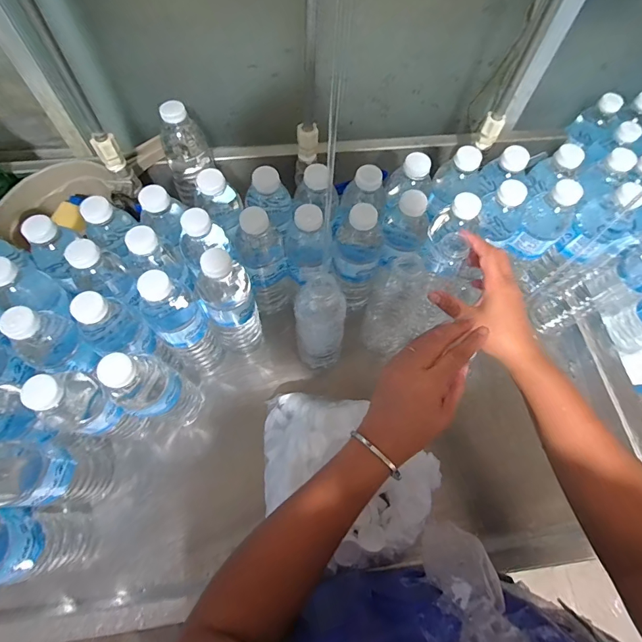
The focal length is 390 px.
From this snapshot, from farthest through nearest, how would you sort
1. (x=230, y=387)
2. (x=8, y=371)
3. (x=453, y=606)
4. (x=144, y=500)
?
(x=230, y=387), (x=144, y=500), (x=8, y=371), (x=453, y=606)

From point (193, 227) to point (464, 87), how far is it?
0.51 meters

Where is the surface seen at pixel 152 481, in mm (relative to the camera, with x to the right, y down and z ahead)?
(-221, 211, 505)

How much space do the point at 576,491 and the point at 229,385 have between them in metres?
0.43

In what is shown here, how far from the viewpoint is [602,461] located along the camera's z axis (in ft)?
1.17

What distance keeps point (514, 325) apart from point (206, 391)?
0.41 m

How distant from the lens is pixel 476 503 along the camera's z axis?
61.0 cm

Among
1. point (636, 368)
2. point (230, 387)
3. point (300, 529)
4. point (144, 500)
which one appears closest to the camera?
point (300, 529)

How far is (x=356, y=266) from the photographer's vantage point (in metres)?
0.50

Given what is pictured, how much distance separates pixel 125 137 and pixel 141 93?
7.9 cm

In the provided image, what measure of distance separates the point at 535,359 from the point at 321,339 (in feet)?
0.75

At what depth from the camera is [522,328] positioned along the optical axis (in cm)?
40.7

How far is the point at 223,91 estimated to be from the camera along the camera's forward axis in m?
0.61

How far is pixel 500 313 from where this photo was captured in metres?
0.41

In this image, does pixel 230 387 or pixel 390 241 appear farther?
pixel 230 387

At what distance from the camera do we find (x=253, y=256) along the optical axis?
47.6 cm

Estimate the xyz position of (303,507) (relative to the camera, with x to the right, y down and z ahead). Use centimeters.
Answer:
(-1.5, 16.5, 34.1)

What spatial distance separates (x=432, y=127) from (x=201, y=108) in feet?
1.29

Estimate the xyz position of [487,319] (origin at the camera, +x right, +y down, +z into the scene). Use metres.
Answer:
(0.177, -0.002, 0.409)

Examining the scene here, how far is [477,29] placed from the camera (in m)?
0.56

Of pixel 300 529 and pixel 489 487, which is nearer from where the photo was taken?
pixel 300 529

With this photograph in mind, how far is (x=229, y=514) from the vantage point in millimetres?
505

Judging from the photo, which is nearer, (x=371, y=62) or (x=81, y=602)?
(x=81, y=602)
